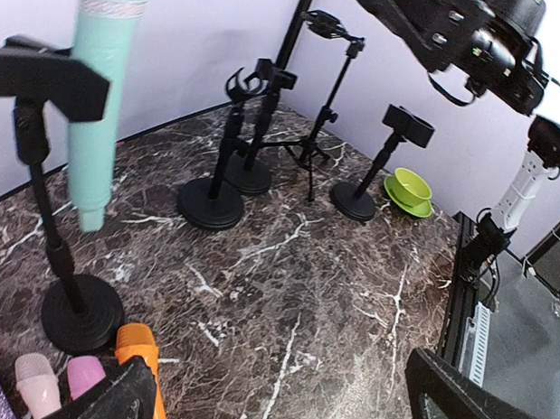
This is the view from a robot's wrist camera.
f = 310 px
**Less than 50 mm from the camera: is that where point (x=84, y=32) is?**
No

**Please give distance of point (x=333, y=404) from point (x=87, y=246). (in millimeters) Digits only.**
400

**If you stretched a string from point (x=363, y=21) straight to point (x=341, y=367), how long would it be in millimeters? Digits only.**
853

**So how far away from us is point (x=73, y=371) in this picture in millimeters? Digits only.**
235

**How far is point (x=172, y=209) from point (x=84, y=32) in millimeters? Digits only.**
394

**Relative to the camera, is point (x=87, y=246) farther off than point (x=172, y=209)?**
No

